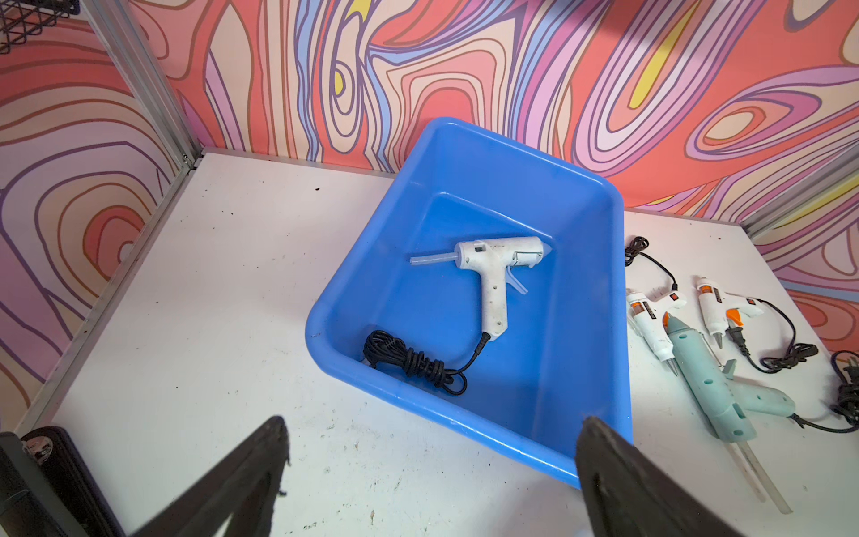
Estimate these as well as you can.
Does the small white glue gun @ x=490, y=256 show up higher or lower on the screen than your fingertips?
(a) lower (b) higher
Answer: b
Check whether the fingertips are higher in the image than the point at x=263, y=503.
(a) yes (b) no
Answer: a
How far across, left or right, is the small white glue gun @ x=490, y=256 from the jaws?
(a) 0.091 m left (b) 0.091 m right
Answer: b
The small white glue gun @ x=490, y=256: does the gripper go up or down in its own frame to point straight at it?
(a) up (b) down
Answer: b
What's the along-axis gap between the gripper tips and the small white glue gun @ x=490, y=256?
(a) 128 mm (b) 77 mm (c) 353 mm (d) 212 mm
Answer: c
